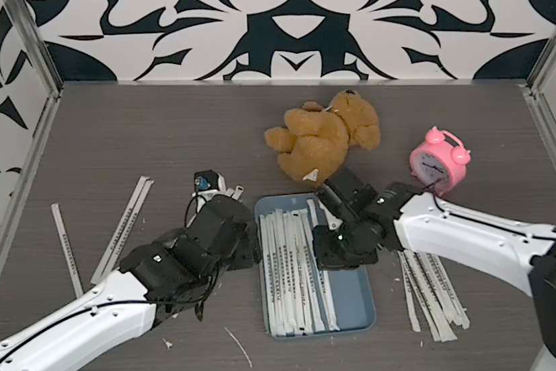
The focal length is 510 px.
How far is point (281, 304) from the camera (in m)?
0.890
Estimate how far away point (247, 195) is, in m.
1.029
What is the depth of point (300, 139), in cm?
98.8
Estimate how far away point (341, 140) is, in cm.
102.6
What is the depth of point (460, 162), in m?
0.969
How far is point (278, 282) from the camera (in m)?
0.913
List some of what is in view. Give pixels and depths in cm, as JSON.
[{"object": "brown teddy bear", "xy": [313, 141], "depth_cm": 97.6}, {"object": "pink alarm clock", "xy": [439, 165], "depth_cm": 99.3}, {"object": "lone wrapped straw", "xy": [57, 214], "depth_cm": 100.2}]
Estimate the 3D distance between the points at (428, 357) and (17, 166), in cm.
92.7
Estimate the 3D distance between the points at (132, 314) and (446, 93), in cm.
97.5
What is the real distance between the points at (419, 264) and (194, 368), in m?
0.435
